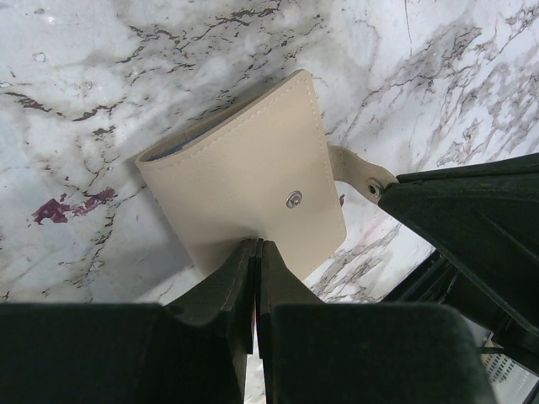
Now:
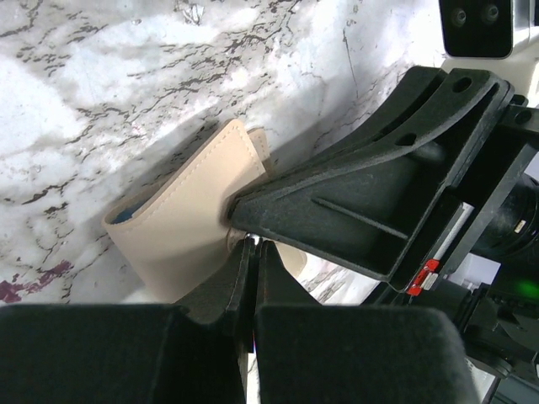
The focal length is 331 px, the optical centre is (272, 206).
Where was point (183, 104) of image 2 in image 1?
[233, 37]
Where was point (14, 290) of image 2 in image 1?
[62, 210]
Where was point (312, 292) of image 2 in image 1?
[346, 265]
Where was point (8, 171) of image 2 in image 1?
[61, 83]
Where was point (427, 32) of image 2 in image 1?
out of view
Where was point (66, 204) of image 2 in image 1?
[114, 127]
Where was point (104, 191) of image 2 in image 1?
[151, 120]
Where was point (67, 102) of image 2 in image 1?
[120, 17]
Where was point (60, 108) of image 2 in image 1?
[113, 24]
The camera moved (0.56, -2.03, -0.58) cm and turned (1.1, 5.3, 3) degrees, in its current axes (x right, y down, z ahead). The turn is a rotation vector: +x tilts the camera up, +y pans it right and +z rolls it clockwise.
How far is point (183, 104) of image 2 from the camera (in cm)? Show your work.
In image 1: (233, 37)
Lens distortion: small
Corrected for the turn = (233, 37) rotated by (-1.1, -5.3, -3) degrees = (193, 45)
Disparity in y = 45 - 104 = -59 px
Pixels from centre = 45 - 206 = -161 px
Depth = (focal length * move down - pixels from centre * move ahead) / disparity = (331 * (-2.03) - (-161) * (-0.58)) / (-59) = (-671.93 - 93.38) / (-59) = -765.31 / (-59) = 13.0 cm
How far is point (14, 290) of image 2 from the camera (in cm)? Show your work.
In image 1: (62, 210)
Lens distortion: small
Corrected for the turn = (62, 210) rotated by (-1.1, -5.3, -3) degrees = (17, 229)
Disparity in y = 229 - 290 = -61 px
Pixels from centre = 229 - 206 = 23 px
Depth = (focal length * move down - pixels from centre * move ahead) / disparity = (331 * (-2.03) - 23 * (-0.58)) / (-61) = (-671.93 - (-13.34)) / (-61) = -658.59 / (-61) = 10.8 cm
